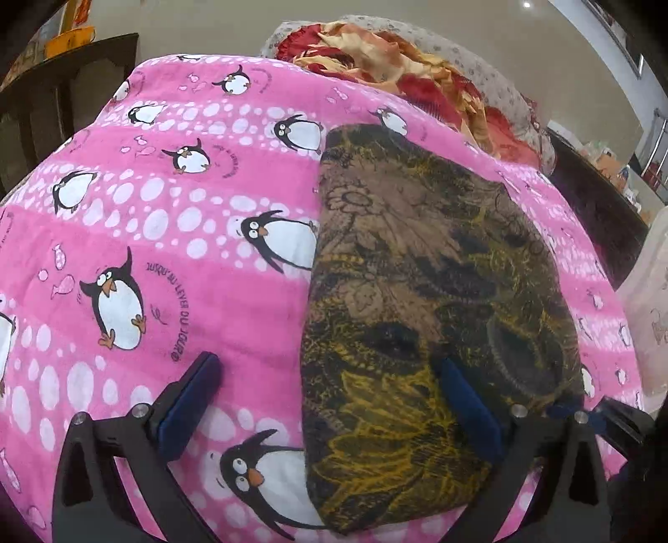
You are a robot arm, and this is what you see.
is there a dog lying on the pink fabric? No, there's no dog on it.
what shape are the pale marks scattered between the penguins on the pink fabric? They're rounded, oval spots.
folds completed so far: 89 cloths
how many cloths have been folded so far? 89 cloths have been folded so far.
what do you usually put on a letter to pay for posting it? a postage stamp
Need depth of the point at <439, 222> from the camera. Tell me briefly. Around 16.1 centimetres.
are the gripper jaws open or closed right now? The gripper is open.
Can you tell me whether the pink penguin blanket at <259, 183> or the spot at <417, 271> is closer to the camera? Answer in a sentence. Pretty sure it's the spot at <417, 271>.
